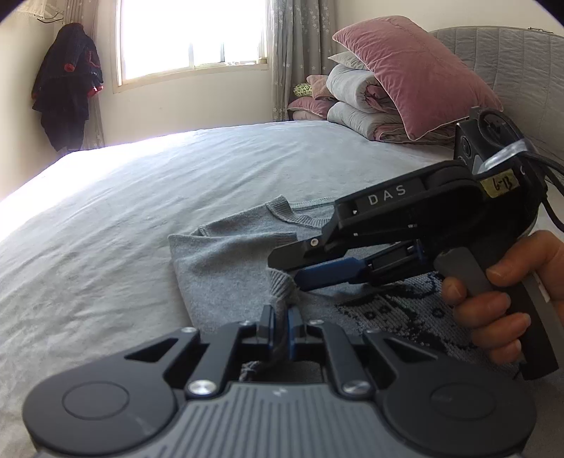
Is it the case that the spot at pixel <237, 254> is closer to the camera than the spot at pixel <466, 179>? (Y/N)
N.
Is it the case that the spot at pixel <231, 305> is closer to the camera than the spot at pixel <316, 94>? (Y/N)
Y.
Is it the case that the spot at pixel <182, 210> is closer to the camera than the spot at pixel <231, 50>? (Y/N)
Y.
Camera-to-spot at pixel <118, 104> range?
About 1747 millimetres.
